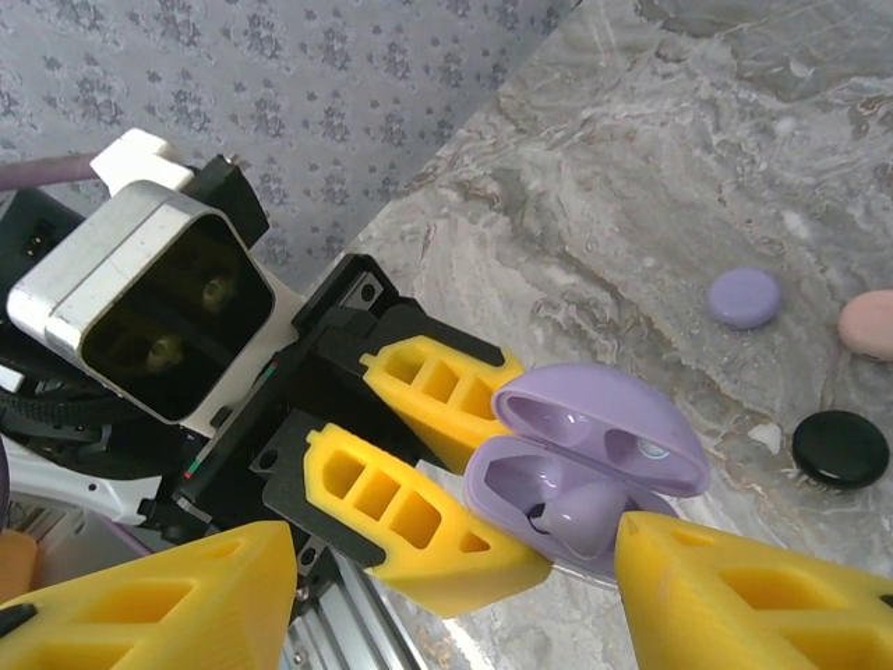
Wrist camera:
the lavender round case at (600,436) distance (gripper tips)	1.6 inches
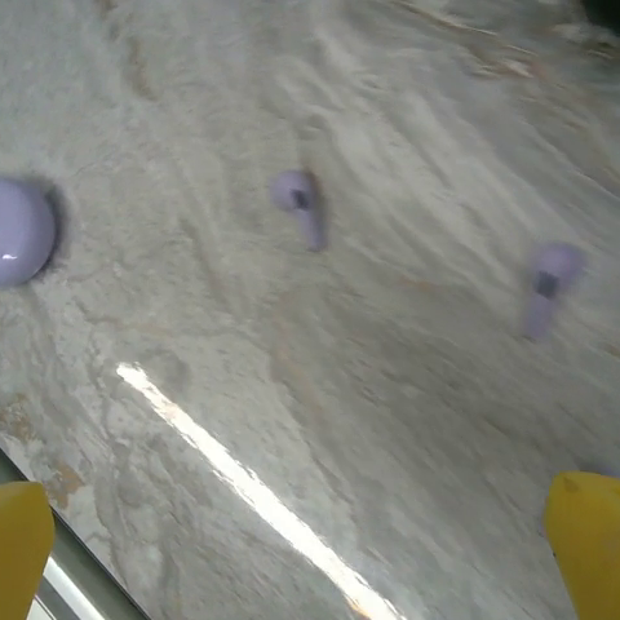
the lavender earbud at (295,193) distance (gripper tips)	5.0 inches
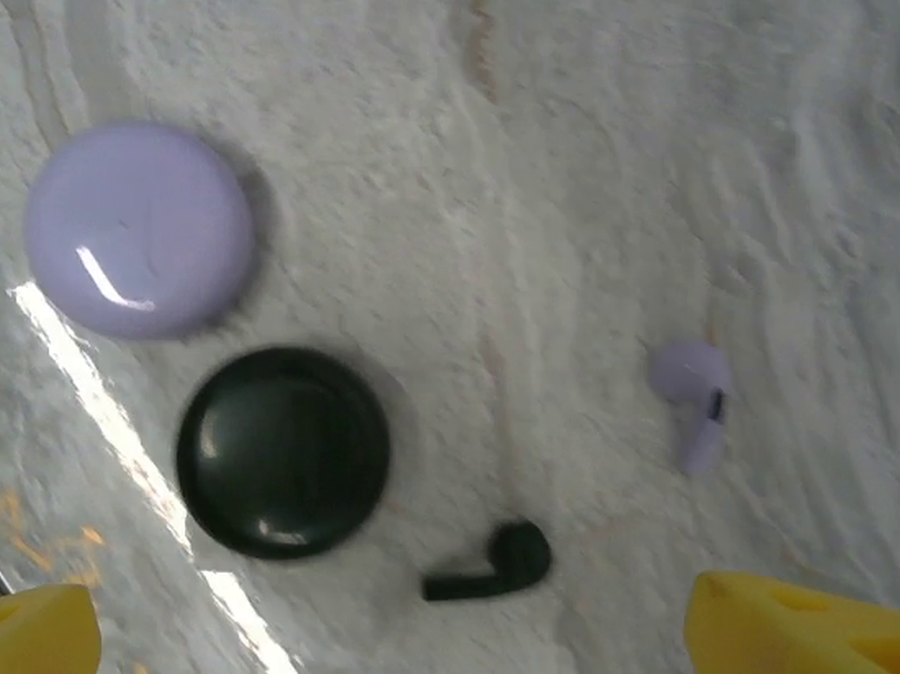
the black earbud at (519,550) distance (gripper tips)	2.5 inches
